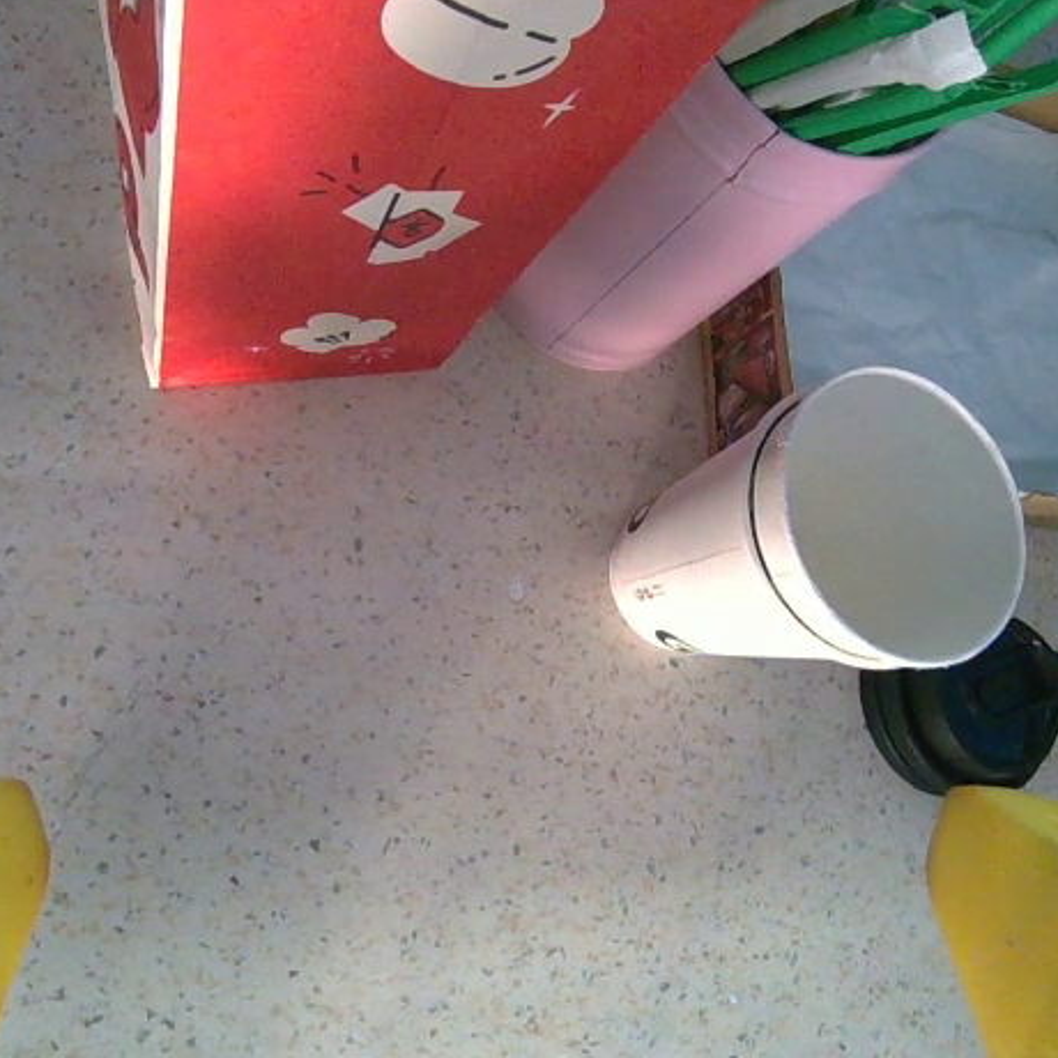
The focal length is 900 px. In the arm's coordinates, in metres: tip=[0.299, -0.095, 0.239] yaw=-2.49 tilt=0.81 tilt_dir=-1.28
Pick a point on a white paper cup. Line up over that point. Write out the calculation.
White paper cup: at (852, 534)
Where the gripper would land: (247, 778)
Error right in the picture ≈ 0.151 m
Error up in the picture ≈ 0.070 m
Picture right, in the arm's axes = (cos(yaw), sin(yaw)) = (cos(-2.49), sin(-2.49)) = (-0.795, -0.606)
Picture up, in the arm's axes = (-sin(yaw), cos(yaw)) = (0.606, -0.795)
Move = error right × picture right + error up × picture up = 0.151 × (-0.795, -0.606) + 0.070 × (0.606, -0.795) = (-0.078, -0.147) m
Target = tip + move = (0.299, -0.095) + (-0.078, -0.147) = (0.221, -0.242) m
Distance to move = √((-0.078)² + (-0.147)²) = 0.166 m
Lined up already (within 0.02 m)? 0.166 ≥ 0.02, so no
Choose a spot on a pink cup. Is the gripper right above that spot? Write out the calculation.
Pink cup: at (718, 194)
Where the gripper would land: (247, 778)
Error right in the picture ≈ 0.108 m
Error up in the picture ≈ 0.166 m
Picture right, in the arm's axes = (cos(yaw), sin(yaw)) = (cos(-2.49), sin(-2.49)) = (-0.795, -0.606)
Picture up, in the arm's axes = (-sin(yaw), cos(yaw)) = (0.606, -0.795)
Move = error right × picture right + error up × picture up = 0.108 × (-0.795, -0.606) + 0.166 × (0.606, -0.795) = (0.015, -0.197) m
Target = tip + move = (0.299, -0.095) + (0.015, -0.197) = (0.314, -0.292) m
Distance to move = √(0.015² + (-0.197)²) = 0.198 m
Lined up (within 0.02 m)? 0.198 ≥ 0.02, so no
